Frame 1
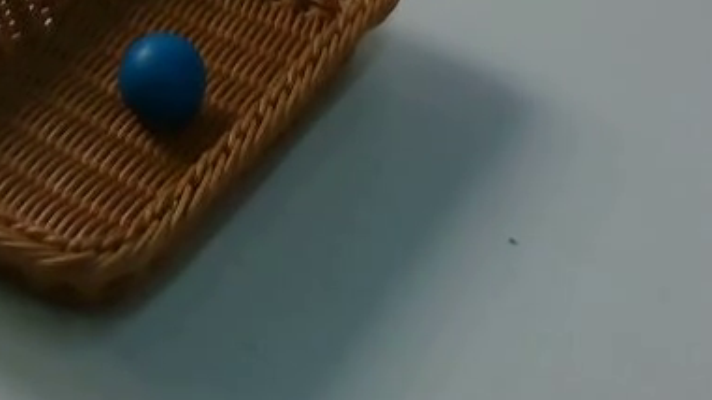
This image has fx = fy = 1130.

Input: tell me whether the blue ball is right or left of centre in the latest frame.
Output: left
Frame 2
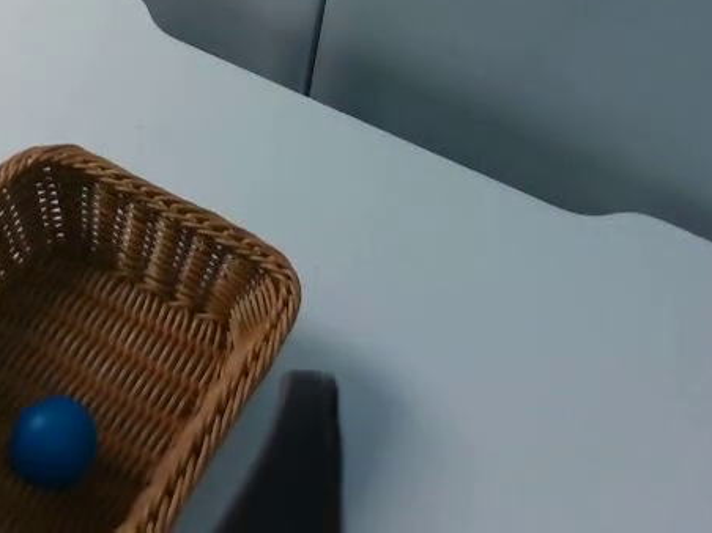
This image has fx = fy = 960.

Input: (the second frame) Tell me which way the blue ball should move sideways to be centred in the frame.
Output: right
